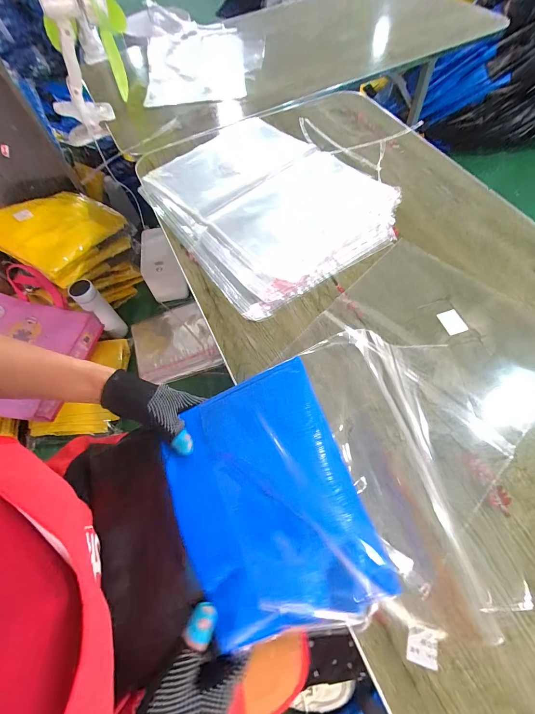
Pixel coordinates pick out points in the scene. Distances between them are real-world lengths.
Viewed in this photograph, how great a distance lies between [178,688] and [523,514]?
381 mm

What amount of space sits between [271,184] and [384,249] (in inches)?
10.25

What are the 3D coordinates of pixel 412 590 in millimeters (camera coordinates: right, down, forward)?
(148, 237, 315)

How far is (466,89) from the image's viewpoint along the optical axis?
1.21m

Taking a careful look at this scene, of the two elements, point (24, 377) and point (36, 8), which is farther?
point (36, 8)

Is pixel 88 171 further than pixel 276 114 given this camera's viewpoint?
Yes

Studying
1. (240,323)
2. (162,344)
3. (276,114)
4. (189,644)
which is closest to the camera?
(189,644)

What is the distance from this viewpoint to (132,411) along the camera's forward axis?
1.240 ft

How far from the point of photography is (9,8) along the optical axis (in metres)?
1.23

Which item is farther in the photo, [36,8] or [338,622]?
[36,8]

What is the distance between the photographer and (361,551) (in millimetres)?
279

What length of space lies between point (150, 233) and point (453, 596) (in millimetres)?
1117

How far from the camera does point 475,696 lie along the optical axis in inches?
11.03

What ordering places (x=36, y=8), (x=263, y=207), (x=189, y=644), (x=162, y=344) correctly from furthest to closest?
1. (x=36, y=8)
2. (x=162, y=344)
3. (x=263, y=207)
4. (x=189, y=644)

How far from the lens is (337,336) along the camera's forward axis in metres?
0.39

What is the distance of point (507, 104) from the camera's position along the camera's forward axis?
4.128ft

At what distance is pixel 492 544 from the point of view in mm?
332

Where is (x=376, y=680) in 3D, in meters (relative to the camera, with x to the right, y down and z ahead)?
(0.102, 0.303, 0.290)

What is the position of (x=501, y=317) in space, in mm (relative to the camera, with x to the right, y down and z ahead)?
(348, -59, 460)

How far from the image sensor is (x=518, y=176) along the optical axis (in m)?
1.37

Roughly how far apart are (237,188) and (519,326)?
0.54 metres

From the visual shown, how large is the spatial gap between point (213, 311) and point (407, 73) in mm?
1184

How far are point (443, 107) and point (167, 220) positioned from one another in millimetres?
1365
